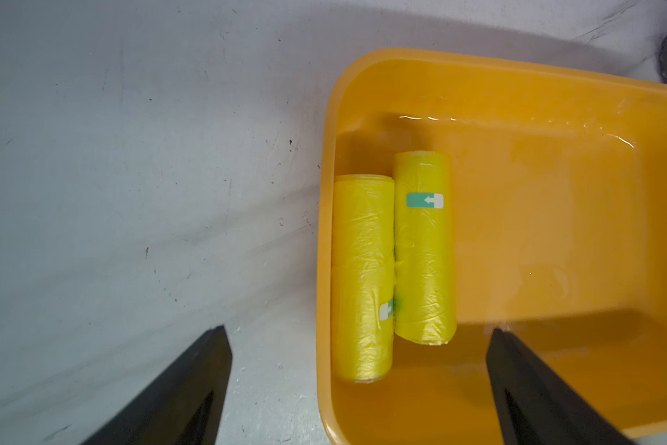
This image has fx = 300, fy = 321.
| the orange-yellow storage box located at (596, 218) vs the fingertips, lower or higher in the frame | higher |
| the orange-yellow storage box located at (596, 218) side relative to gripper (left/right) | right |
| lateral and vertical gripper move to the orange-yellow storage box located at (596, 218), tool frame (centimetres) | 22.5 right; 7.8 down |
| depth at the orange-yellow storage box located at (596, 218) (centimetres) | 29.8 |
